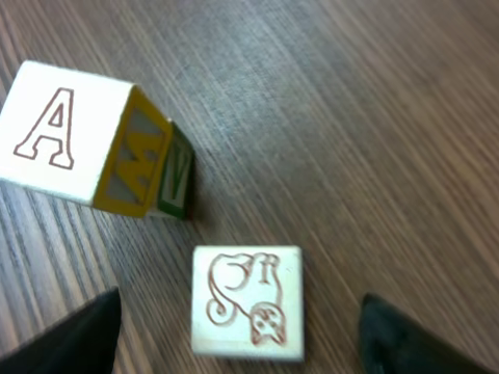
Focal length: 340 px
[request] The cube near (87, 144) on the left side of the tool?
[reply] Yes
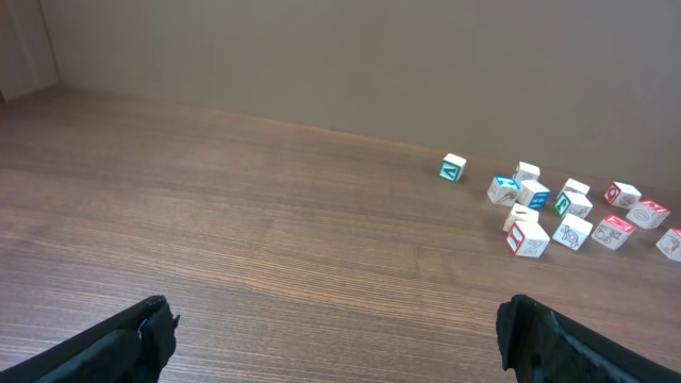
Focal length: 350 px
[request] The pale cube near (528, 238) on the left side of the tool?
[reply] No
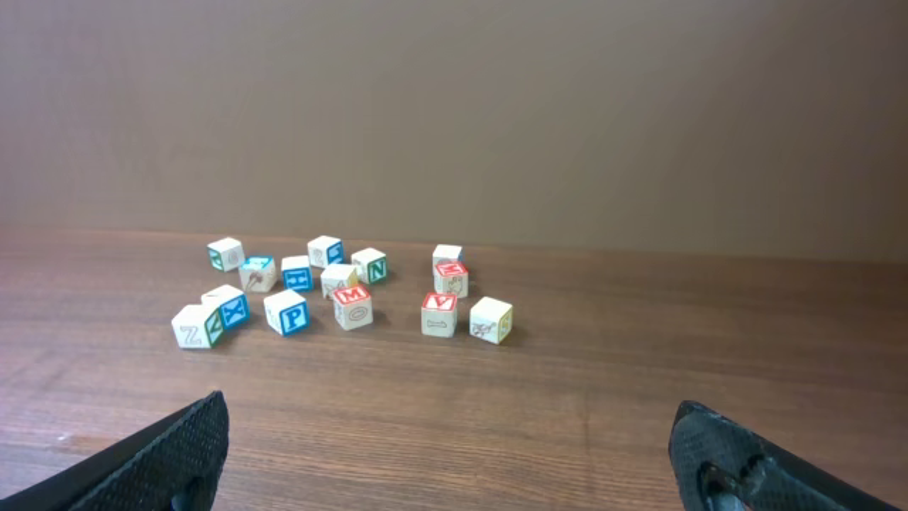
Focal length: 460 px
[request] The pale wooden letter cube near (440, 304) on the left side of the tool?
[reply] Yes
